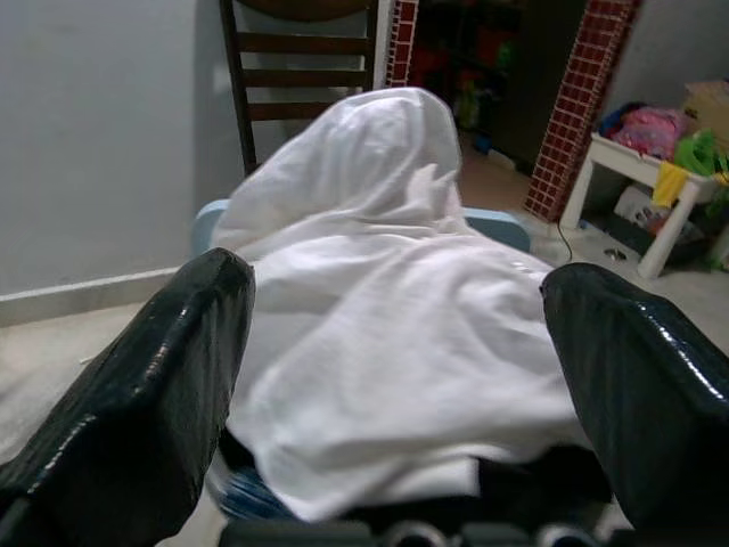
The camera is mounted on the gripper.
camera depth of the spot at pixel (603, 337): 3.1 inches
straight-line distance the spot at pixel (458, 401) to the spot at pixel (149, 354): 7.9 inches
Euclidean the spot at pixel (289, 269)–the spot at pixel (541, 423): 6.8 inches
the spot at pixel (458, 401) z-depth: 9.4 inches
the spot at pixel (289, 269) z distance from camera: 11.7 inches
